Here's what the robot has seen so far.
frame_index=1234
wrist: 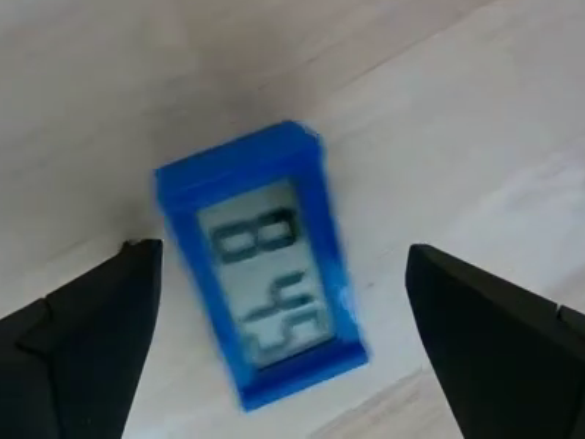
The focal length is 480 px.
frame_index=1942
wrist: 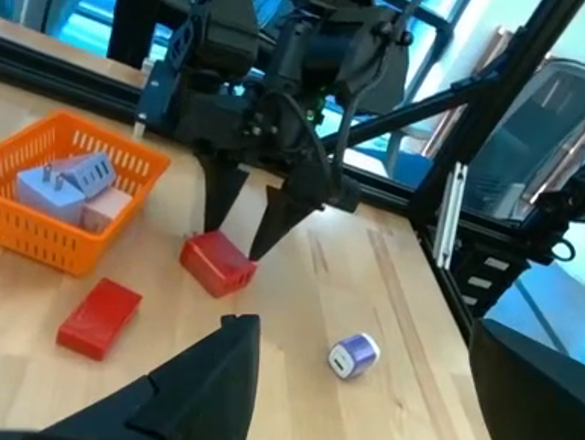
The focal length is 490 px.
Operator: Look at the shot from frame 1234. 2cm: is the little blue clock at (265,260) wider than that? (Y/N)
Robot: Y
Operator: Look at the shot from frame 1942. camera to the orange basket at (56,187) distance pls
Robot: 37.5cm
